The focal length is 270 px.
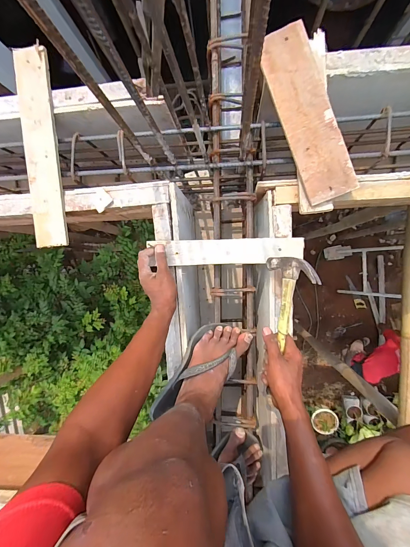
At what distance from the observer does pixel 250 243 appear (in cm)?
58.0

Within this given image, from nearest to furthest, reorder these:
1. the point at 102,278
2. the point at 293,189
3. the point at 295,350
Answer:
the point at 295,350 < the point at 293,189 < the point at 102,278

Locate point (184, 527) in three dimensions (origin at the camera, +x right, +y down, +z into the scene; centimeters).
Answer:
(-1.2, 15.2, 15.5)

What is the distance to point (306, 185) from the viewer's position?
1.767 ft

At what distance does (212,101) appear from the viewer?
2.008ft

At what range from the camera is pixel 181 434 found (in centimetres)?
26.4

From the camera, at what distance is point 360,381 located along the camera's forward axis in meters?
1.54

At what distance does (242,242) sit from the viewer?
58.2 centimetres

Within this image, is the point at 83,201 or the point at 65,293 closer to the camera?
the point at 83,201

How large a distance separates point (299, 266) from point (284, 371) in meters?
0.19

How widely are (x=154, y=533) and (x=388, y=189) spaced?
0.65 m

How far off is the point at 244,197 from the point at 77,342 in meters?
1.87

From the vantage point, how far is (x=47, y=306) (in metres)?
1.77

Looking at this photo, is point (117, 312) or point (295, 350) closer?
point (295, 350)

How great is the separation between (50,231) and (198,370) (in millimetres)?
471

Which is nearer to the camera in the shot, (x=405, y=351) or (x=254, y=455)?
(x=254, y=455)

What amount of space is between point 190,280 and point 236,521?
511 mm

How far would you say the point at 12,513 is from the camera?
21.1cm

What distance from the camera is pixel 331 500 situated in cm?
36.0

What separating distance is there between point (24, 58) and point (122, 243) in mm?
1549

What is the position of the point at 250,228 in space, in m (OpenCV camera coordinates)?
(0.108, -0.105, 0.633)

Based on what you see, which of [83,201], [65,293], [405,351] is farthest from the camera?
[65,293]

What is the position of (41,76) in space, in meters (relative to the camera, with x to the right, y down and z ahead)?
(-0.370, -0.445, 0.609)
